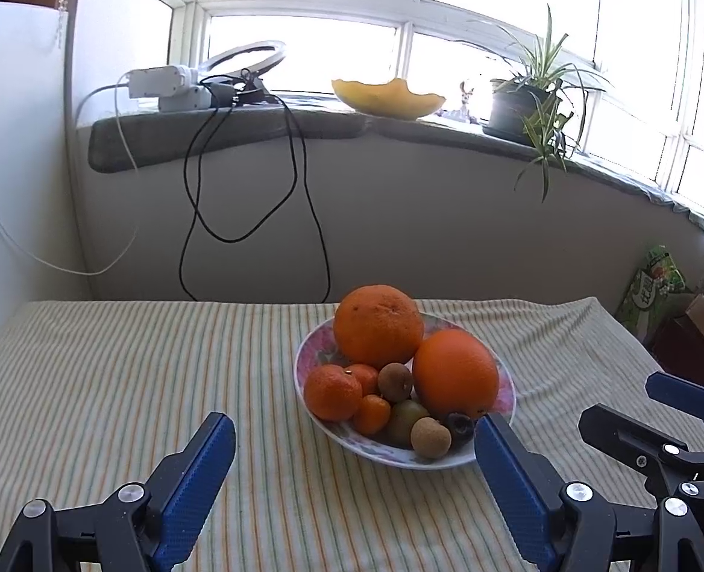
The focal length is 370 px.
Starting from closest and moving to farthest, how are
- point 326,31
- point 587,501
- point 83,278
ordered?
point 587,501, point 83,278, point 326,31

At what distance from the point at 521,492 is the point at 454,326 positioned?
272mm

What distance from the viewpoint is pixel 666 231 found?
0.671m

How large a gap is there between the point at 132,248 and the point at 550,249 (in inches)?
29.42

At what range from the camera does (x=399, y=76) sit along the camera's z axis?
3.698ft

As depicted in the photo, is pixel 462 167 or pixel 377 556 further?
pixel 462 167

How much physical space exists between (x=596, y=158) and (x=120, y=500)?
6.052ft

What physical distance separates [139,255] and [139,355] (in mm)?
288

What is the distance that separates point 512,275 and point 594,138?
1.226 metres

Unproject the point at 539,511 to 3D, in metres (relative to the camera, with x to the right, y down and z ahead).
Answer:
(0.041, 0.048, 0.062)

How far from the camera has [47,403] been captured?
22.6cm

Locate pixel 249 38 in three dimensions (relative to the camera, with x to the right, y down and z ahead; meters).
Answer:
(-0.344, -0.844, 1.016)

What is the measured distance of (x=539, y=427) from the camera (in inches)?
10.74

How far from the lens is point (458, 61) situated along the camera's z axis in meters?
1.133

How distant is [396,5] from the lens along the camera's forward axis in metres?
0.976

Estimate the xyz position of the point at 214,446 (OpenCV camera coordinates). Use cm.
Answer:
(-3.9, 4.5, 9.3)

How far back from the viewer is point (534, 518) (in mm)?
63

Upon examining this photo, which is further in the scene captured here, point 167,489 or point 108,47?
point 108,47

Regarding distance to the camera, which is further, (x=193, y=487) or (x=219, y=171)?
(x=219, y=171)

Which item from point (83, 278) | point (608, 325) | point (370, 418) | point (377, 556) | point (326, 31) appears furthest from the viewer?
point (326, 31)

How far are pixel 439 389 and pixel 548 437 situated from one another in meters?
0.121

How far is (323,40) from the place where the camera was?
1.064m

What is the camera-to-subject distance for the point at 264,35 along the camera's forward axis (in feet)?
3.344
